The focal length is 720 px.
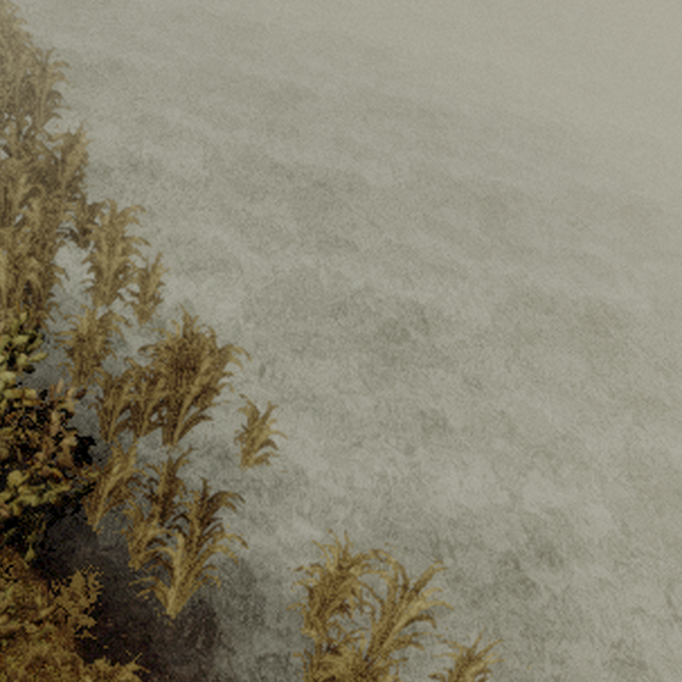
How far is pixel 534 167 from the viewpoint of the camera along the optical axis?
71.0 ft

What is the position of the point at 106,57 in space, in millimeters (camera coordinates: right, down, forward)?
(-6377, -7853, 19454)

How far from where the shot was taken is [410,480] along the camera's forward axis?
1139 cm

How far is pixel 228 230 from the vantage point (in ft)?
49.2

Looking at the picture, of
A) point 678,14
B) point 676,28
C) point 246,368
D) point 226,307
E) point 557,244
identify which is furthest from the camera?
point 678,14

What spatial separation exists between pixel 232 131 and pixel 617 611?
540 inches

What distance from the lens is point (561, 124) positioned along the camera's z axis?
83.9 ft

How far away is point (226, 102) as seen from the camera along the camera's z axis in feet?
63.4

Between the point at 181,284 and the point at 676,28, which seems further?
the point at 676,28

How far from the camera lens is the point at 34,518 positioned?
8461mm

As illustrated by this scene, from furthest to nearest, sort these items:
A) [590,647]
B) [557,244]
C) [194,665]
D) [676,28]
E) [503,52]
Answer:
[676,28], [503,52], [557,244], [590,647], [194,665]

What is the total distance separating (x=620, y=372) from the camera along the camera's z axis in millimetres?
14868

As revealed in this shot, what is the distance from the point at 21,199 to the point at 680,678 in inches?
488

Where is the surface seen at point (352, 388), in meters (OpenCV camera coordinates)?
(0.23, 0.73, 12.54)

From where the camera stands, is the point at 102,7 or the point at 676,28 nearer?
the point at 102,7

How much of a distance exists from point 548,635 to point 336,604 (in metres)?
3.31

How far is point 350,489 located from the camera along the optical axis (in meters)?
11.0

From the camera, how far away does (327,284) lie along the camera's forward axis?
47.6ft

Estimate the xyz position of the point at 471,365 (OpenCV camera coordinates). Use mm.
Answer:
(2534, 405, 13788)

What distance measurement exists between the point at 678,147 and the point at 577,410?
1917cm

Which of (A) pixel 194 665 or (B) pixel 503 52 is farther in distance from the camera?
(B) pixel 503 52

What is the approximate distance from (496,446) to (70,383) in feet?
22.4
